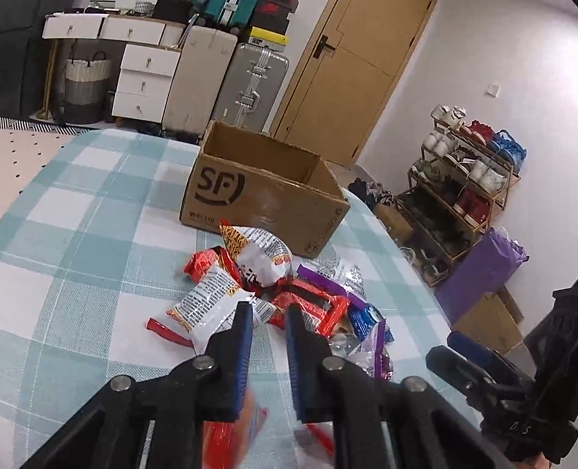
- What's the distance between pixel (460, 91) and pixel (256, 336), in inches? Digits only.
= 95.9
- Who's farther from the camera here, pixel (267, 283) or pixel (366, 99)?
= pixel (366, 99)
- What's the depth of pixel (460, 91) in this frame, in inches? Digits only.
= 66.7
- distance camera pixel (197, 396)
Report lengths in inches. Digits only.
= 2.4
